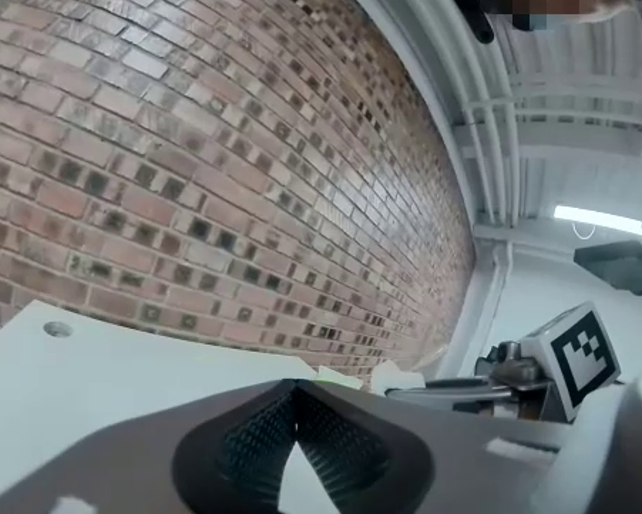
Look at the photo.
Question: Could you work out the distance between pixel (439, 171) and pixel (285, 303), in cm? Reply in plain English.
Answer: Pixel (439, 171) and pixel (285, 303) sit about 148.1 cm from each other.

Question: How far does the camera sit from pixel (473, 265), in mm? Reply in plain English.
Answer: Measured from the camera, pixel (473, 265) is 2958 mm away.

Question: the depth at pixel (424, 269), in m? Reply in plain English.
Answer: The estimated depth of pixel (424, 269) from the camera is 1.481 m.

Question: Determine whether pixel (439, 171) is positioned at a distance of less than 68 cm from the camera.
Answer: No

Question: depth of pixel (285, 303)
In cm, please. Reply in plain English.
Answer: Measured from the camera, pixel (285, 303) is 68.9 cm away.

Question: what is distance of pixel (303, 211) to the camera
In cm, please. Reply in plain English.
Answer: Pixel (303, 211) appears at a camera distance of 68.5 cm.

